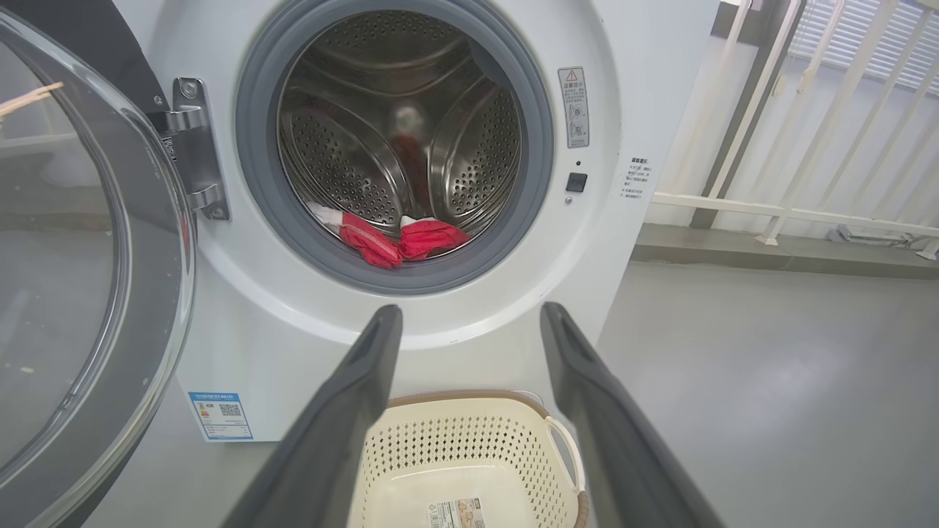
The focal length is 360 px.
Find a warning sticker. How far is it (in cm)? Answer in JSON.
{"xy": [568, 74], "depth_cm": 35.5}
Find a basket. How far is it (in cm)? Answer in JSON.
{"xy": [461, 466], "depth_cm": 55.0}
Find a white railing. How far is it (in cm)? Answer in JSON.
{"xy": [846, 180], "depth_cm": 144.5}
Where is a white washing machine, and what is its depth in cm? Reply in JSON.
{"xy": [474, 112], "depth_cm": 62.4}
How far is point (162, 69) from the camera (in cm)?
30.5
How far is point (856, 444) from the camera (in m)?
0.676
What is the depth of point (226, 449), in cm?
53.7
